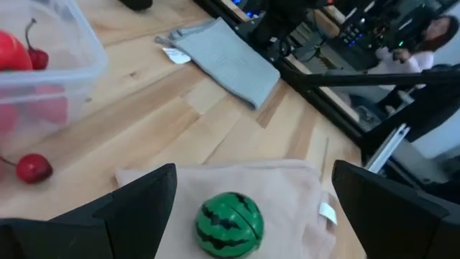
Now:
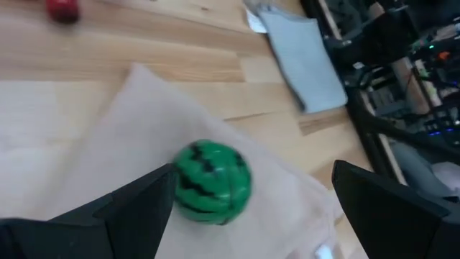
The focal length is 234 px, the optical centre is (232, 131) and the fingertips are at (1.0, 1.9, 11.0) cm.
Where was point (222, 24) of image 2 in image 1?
[153, 77]
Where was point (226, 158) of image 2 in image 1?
[231, 205]
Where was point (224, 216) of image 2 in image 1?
[256, 244]
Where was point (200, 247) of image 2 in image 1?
out of view
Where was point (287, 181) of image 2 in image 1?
[275, 176]
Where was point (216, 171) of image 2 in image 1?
[233, 220]
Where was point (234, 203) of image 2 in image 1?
[256, 231]
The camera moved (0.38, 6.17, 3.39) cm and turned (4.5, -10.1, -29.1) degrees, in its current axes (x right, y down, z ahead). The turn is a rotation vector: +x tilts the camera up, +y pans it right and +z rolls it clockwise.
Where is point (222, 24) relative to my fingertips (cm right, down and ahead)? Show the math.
In image 1: (153, 77)
Lens distortion: small
Corrected for the turn = (153, 77) rotated by (-4.5, 10.1, 29.1) degrees = (226, 77)
Shift in y = 77 - 24 = 53 px
Pixels from centre = 77 - 131 = -54 px
Depth = (focal length * move down - pixels from centre * move ahead) / shift = (234 * 6.17 - (-54) * 3.39) / 53 = (1443.78 - (-183.06)) / 53 = 1626.84 / 53 = 30.7 cm
Right of the camera ≈ -1.3 cm
Down from the camera ≈ -14.2 cm
From the fingertips = (right, down, depth) - fingertips = (-1.3, -14.2, 30.7) - (1.0, 1.9, 11.0) = (-2.3, -16.1, 19.7) cm
Between the fingers? no
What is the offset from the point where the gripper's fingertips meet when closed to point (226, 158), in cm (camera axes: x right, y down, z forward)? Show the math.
In image 1: (231, 205)
Lens distortion: small
Corrected for the turn = (231, 205) rotated by (-4.5, 10.1, 29.1) degrees = (230, 225)
Shift in y = 225 - 158 = 67 px
Pixels from centre = 225 - 131 = 94 px
Depth = (focal length * move down - pixels from centre * move ahead) / shift = (234 * 6.17 - 94 * 3.39) / 67 = (1443.78 - 318.66) / 67 = 1125.12 / 67 = 16.8 cm
Right of the camera = (x - centre x) * depth / focal length = (226 - 232) * 16.8 / 234 = -0.4 cm
Down from the camera = (y - centre y) * depth / focal length = (158 - 131) * 16.8 / 234 = 1.9 cm
From the fingertips = (right, down, depth) - fingertips = (-0.4, 1.9, 16.8) - (1.0, 1.9, 11.0) = (-1.4, 0.0, 5.8) cm
Between the fingers? no
